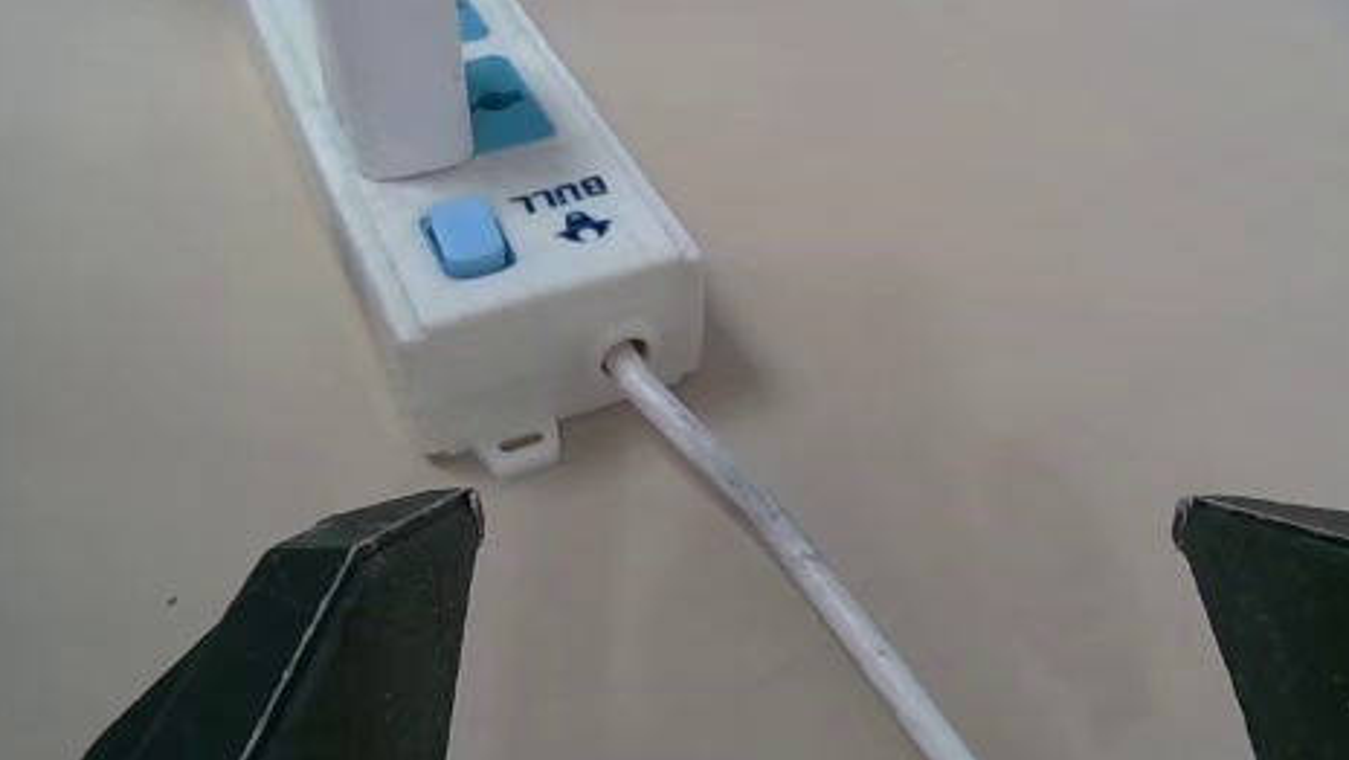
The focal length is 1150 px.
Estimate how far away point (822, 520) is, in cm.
19.8
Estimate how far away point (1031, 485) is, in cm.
20.4
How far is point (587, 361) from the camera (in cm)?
19.8
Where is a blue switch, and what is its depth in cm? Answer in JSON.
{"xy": [468, 239], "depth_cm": 18.8}
